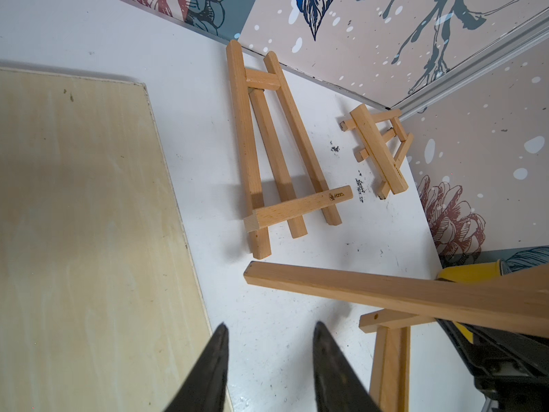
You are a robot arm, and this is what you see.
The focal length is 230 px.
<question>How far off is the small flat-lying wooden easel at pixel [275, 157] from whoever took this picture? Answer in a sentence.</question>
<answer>The z-distance from the camera to the small flat-lying wooden easel at pixel [275, 157] is 32.9cm.</answer>
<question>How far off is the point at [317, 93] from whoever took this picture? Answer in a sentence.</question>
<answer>The z-distance from the camera to the point at [317, 93] is 47.3cm.</answer>
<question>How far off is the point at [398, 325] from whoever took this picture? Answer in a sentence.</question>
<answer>The z-distance from the camera to the point at [398, 325] is 28.2cm.</answer>
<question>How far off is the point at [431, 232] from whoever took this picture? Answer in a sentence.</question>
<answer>The z-distance from the camera to the point at [431, 232] is 68.9cm.</answer>
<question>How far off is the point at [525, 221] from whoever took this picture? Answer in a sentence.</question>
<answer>The z-distance from the camera to the point at [525, 221] is 53.1cm.</answer>
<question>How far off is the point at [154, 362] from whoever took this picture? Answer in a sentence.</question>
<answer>The z-distance from the camera to the point at [154, 362] is 18.1cm.</answer>
